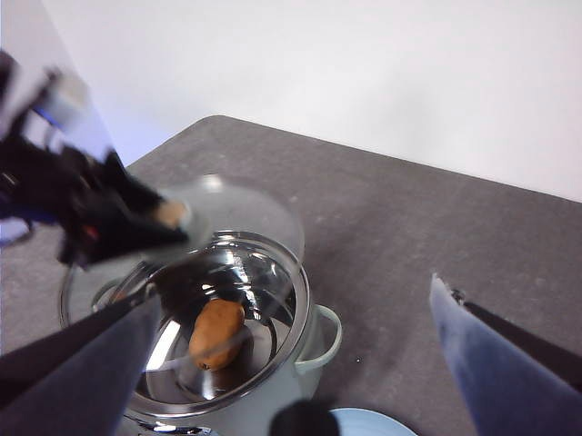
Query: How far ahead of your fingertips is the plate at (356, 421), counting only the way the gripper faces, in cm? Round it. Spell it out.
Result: Twenty-two centimetres.
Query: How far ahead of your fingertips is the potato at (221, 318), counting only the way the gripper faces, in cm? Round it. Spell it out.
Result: Twenty-eight centimetres.
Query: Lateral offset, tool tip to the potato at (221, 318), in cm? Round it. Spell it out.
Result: Nine centimetres left.
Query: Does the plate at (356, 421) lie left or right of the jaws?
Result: Right.
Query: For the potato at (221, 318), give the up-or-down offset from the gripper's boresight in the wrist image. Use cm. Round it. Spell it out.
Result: Twenty-one centimetres down.
